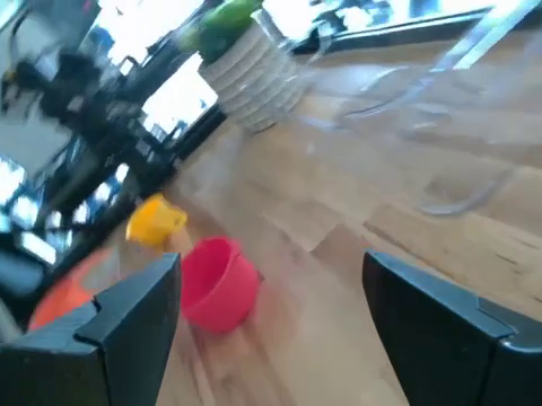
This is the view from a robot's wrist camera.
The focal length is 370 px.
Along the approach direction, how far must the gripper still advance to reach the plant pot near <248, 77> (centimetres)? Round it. 44 cm
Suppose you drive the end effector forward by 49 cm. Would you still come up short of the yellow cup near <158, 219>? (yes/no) no
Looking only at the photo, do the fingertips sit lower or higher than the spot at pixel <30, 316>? higher
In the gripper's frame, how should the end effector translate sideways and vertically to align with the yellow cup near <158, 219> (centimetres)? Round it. 12 cm left, 14 cm down
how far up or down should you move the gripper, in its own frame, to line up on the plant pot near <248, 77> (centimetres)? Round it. 4 cm up
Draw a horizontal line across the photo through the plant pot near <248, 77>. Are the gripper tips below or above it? below
